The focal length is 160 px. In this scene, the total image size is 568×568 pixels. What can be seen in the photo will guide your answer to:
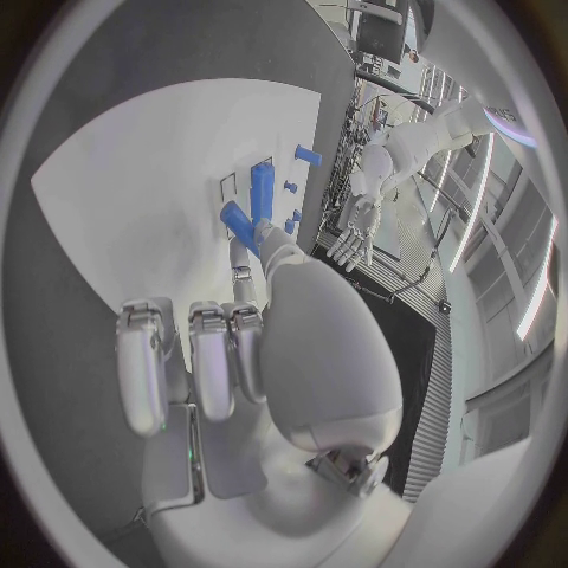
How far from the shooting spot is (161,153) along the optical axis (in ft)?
0.242

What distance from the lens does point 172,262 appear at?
0.117 meters

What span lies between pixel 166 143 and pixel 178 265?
3.18 inches

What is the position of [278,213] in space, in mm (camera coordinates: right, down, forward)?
(-1, -99, 272)

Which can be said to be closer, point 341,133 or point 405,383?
point 341,133

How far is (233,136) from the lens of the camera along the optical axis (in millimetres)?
120

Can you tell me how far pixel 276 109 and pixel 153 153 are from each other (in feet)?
0.490

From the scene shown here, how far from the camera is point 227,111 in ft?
0.332

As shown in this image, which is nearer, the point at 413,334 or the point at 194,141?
the point at 194,141

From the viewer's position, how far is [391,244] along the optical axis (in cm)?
71.2

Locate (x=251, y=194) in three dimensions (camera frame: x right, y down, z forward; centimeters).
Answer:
(-3.0, -7.7, 16.0)

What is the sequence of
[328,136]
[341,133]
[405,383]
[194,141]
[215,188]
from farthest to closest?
[405,383]
[341,133]
[328,136]
[215,188]
[194,141]

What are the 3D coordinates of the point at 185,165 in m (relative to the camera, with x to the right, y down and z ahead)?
(-0.069, -0.070, 0.094)

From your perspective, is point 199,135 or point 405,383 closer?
point 199,135

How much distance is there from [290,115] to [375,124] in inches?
40.57

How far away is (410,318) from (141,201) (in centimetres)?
157.8

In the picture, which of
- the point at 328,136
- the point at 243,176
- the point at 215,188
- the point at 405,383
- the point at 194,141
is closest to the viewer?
the point at 194,141

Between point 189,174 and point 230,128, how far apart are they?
5.1cm

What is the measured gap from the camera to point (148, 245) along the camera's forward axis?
0.301 ft

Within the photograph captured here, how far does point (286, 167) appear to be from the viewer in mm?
226

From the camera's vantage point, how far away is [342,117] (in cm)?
45.1

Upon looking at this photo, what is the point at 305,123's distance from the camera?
22.3cm

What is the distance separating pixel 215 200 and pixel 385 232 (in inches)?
36.05
